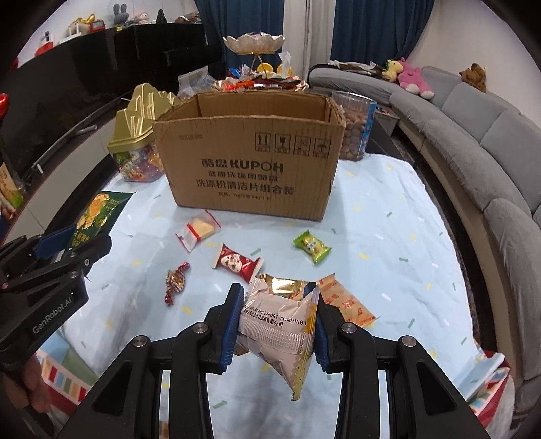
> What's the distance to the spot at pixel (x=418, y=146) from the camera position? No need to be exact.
107 centimetres
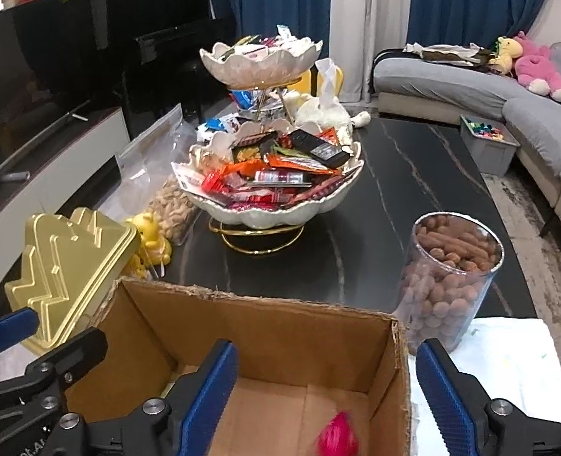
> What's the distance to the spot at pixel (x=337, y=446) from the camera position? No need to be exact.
21 centimetres
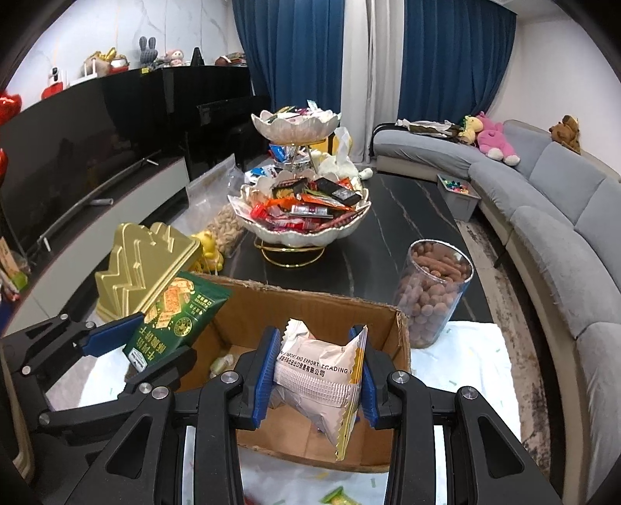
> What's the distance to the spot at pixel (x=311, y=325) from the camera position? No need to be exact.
25 centimetres
